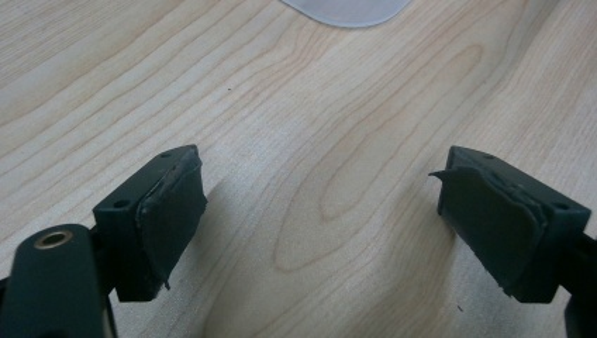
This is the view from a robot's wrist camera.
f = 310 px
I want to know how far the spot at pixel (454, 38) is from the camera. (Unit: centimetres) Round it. 13
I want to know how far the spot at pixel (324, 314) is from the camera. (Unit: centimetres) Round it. 9
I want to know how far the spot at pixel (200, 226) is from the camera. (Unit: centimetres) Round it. 10
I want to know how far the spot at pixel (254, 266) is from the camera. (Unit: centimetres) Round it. 9
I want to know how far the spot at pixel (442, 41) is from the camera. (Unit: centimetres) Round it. 13
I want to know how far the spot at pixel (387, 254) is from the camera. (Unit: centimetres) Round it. 10
